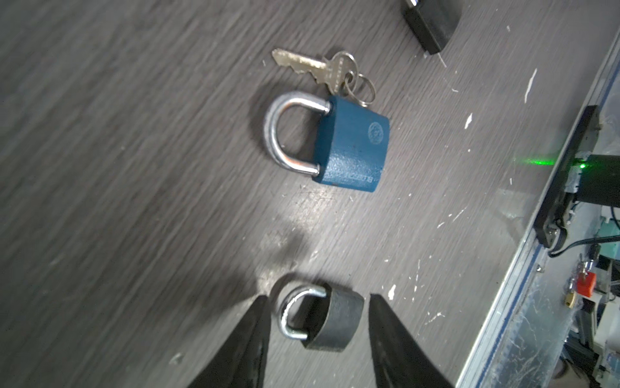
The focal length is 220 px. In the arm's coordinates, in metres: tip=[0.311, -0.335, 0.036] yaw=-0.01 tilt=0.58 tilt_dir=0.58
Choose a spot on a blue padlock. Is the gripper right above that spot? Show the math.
Blue padlock: pixel (354, 131)
Going straight down, the gripper lands at: (298, 288)
Offset right in the image ~ 0.023 m
Offset up in the image ~ 0.073 m
Image right, in the arm's axes = (cos(yaw), sin(yaw)) = (cos(-0.01), sin(-0.01)) = (1.000, -0.010)
Image up, in the arm's axes = (-sin(yaw), cos(yaw)) = (0.010, 1.000)
Move = offset right * image right + offset up * image up = 0.023 * (1.000, -0.010) + 0.073 * (0.010, 1.000) = (0.024, 0.073) m
Target = tip + move = (0.311, -0.335) + (0.024, 0.073) = (0.335, -0.262) m
Length of the move = sqrt(0.024**2 + 0.073**2) = 0.077 m
Lined up (within 0.02 m)? 0.077 >= 0.02, so no
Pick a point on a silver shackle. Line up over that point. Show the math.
Silver shackle: pixel (294, 99)
Going straight down, the gripper lands at: (298, 288)
Offset right in the image ~ -0.004 m
Offset up in the image ~ 0.084 m
Image right, in the arm's axes = (cos(yaw), sin(yaw)) = (cos(-0.01), sin(-0.01)) = (1.000, -0.010)
Image up, in the arm's axes = (-sin(yaw), cos(yaw)) = (0.010, 1.000)
Move = offset right * image right + offset up * image up = -0.004 * (1.000, -0.010) + 0.084 * (0.010, 1.000) = (-0.003, 0.084) m
Target = tip + move = (0.311, -0.335) + (-0.003, 0.084) = (0.308, -0.251) m
Length of the move = sqrt((-0.003)**2 + 0.084**2) = 0.084 m
Lined up to begin with (within 0.02 m)? 0.084 >= 0.02, so no
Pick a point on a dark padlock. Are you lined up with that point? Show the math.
Dark padlock: pixel (328, 330)
Going straight down, the gripper lands at: (298, 288)
Offset right in the image ~ 0.014 m
Offset up in the image ~ -0.024 m
Image right, in the arm's axes = (cos(yaw), sin(yaw)) = (cos(-0.01), sin(-0.01)) = (1.000, -0.010)
Image up, in the arm's axes = (-sin(yaw), cos(yaw)) = (0.010, 1.000)
Move = offset right * image right + offset up * image up = 0.014 * (1.000, -0.010) + (-0.024) * (0.010, 1.000) = (0.014, -0.024) m
Target = tip + move = (0.311, -0.335) + (0.014, -0.024) = (0.325, -0.359) m
Length of the move = sqrt(0.014**2 + (-0.024)**2) = 0.028 m
Lined up (within 0.02 m)? 0.028 >= 0.02, so no
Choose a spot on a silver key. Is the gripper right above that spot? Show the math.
Silver key: pixel (330, 71)
Going straight down, the gripper lands at: (298, 288)
Offset right in the image ~ 0.017 m
Offset up in the image ~ 0.098 m
Image right, in the arm's axes = (cos(yaw), sin(yaw)) = (cos(-0.01), sin(-0.01)) = (1.000, -0.010)
Image up, in the arm's axes = (-sin(yaw), cos(yaw)) = (0.010, 1.000)
Move = offset right * image right + offset up * image up = 0.017 * (1.000, -0.010) + 0.098 * (0.010, 1.000) = (0.018, 0.098) m
Target = tip + move = (0.311, -0.335) + (0.018, 0.098) = (0.329, -0.237) m
Length of the move = sqrt(0.018**2 + 0.098**2) = 0.100 m
Lined up (within 0.02 m)? 0.100 >= 0.02, so no
